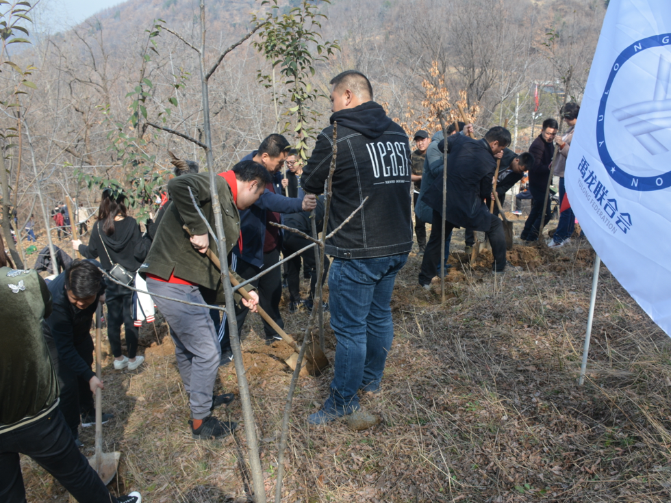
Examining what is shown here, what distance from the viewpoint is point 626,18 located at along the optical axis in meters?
2.20

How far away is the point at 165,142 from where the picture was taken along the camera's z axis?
7981 mm

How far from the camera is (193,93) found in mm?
14825

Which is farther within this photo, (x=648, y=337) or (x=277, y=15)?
(x=277, y=15)

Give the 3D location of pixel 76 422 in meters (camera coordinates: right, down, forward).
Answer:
(-1.67, 1.11, 2.93)

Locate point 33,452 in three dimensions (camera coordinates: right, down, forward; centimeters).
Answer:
(-127, 85, 193)

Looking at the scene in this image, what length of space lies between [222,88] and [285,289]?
33.3ft

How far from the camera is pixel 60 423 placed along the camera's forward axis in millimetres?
2011

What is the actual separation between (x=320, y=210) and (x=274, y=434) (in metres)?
2.27

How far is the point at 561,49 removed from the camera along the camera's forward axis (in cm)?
2028

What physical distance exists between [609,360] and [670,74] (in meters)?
1.96

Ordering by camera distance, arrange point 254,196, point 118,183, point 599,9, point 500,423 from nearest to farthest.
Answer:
point 500,423, point 254,196, point 118,183, point 599,9

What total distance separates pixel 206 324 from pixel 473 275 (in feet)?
11.6

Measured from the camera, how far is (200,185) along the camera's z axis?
2634 millimetres

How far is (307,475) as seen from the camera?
7.75ft

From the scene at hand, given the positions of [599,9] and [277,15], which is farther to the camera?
[599,9]

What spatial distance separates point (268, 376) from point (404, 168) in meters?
2.02

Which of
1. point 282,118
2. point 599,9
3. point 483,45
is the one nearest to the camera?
point 282,118

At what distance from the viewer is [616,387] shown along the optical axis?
2.67m

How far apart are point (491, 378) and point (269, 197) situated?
2.25 meters

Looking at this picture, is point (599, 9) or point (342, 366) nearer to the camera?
point (342, 366)

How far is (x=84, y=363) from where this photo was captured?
8.83ft

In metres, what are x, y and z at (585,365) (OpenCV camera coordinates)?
(1.57, 0.72, 2.69)
